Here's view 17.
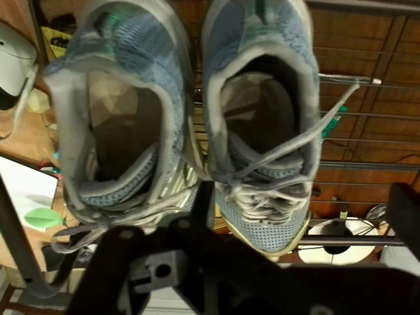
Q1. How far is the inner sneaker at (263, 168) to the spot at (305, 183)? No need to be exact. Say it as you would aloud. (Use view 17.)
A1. Three centimetres.

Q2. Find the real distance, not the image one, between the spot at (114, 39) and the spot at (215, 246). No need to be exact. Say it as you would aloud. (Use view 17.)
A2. Thirteen centimetres.

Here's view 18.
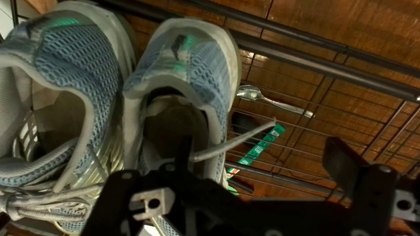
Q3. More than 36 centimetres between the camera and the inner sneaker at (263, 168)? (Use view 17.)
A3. Nope.

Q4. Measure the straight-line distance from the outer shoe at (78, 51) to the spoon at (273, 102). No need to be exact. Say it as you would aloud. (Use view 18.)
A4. Forty-nine centimetres.

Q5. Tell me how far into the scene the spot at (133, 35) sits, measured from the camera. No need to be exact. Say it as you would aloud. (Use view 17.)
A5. Nineteen centimetres.

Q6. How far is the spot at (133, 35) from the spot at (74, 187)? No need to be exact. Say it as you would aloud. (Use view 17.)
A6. Ten centimetres.

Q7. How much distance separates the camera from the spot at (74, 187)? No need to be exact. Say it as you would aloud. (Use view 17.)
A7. Twenty-two centimetres.

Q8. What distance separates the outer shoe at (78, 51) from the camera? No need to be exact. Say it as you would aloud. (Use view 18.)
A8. Sixteen centimetres.

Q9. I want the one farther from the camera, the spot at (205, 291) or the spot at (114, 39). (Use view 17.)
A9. The spot at (114, 39).

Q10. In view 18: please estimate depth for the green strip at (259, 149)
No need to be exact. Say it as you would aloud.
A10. Sixty-six centimetres.

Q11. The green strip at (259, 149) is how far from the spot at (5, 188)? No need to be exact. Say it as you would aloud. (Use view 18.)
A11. Fifty-seven centimetres.

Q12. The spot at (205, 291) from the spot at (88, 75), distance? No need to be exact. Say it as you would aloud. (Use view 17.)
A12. Sixteen centimetres.

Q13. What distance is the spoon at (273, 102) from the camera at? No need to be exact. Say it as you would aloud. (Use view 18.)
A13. Fifty-nine centimetres.

